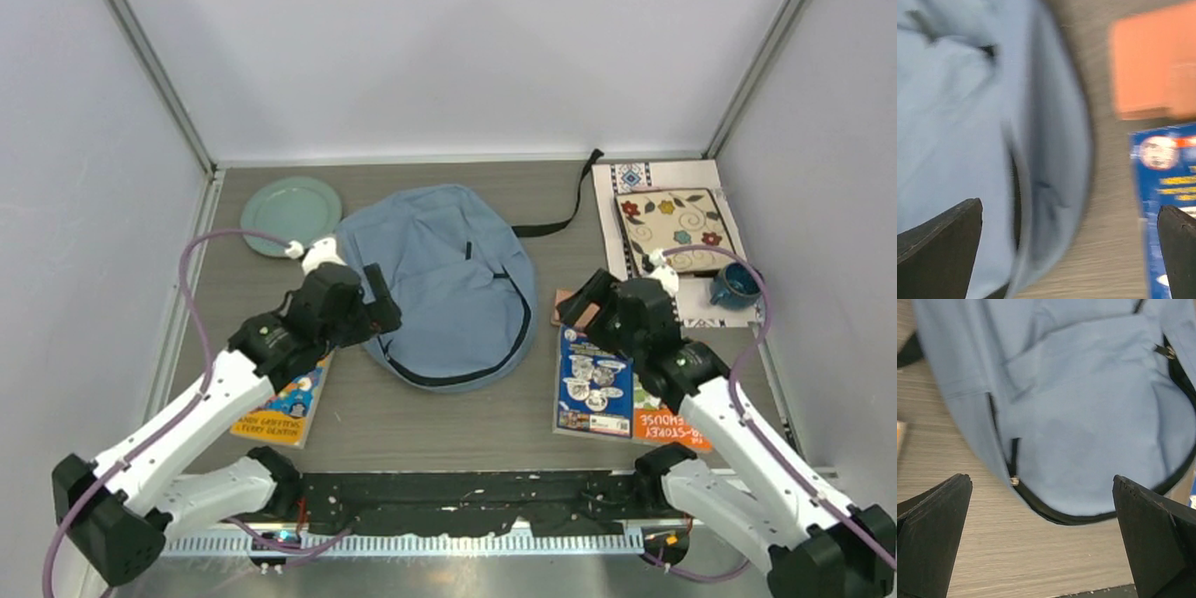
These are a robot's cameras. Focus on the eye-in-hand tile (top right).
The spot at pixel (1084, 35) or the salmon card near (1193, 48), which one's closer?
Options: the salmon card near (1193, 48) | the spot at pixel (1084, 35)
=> the salmon card near (1193, 48)
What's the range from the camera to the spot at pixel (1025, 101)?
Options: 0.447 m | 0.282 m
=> 0.282 m
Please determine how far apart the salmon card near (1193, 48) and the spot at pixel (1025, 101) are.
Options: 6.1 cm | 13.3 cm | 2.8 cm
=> 13.3 cm
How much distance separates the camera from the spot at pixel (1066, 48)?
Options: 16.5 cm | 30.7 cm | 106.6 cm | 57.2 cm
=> 30.7 cm
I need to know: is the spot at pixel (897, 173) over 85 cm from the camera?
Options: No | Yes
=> No
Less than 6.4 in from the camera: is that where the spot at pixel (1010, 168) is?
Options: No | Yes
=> No
